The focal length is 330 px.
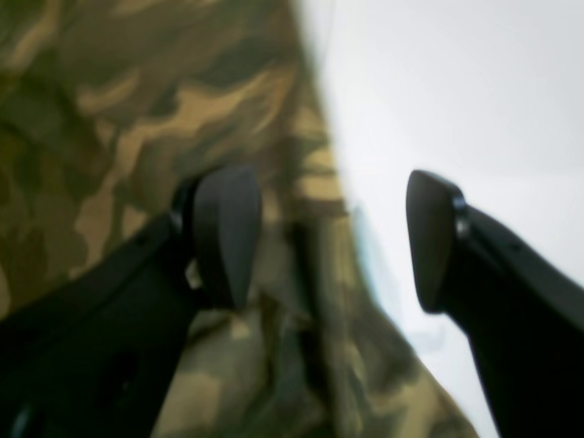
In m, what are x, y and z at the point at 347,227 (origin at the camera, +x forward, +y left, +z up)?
(0.185, -0.032, -0.005)

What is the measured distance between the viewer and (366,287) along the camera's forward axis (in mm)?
188

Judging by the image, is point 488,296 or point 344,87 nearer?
point 488,296

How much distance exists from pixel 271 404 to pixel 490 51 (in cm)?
23.6

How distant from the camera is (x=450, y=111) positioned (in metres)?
0.182

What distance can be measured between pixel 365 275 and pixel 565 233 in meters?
0.129

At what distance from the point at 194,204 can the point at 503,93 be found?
0.190 metres

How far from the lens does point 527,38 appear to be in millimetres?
179

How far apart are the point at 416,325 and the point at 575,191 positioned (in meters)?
0.129

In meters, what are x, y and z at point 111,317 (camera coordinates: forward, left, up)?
(0.066, 0.033, -0.018)

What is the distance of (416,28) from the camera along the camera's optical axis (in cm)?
17.8

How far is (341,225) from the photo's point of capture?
0.600ft

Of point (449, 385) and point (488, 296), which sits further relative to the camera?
point (449, 385)

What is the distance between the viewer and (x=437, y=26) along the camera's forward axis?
0.585ft

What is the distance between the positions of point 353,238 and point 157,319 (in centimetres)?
12.6

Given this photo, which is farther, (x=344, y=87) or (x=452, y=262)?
(x=344, y=87)

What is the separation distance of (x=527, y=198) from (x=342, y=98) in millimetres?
126

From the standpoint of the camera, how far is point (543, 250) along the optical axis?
19.0 centimetres

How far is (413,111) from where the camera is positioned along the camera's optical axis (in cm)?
18.2

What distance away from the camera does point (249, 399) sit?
0.188 meters

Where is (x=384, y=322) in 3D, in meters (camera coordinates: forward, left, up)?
(0.190, -0.054, -0.060)
